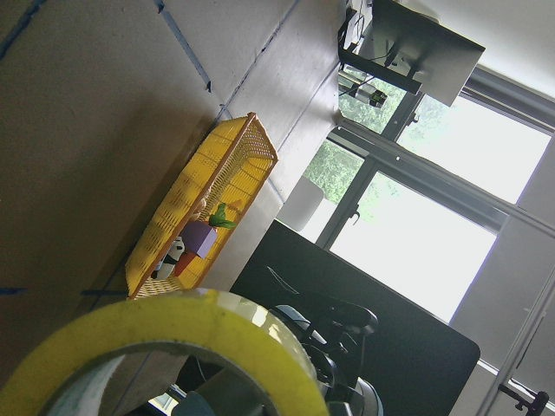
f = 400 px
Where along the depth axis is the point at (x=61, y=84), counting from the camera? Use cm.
~42.2 cm
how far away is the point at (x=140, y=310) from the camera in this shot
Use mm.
~122 mm
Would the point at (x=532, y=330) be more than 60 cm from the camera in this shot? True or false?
True
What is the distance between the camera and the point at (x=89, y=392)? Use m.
~0.129 m
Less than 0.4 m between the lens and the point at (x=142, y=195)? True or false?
False
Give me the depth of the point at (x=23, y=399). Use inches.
~4.5 in
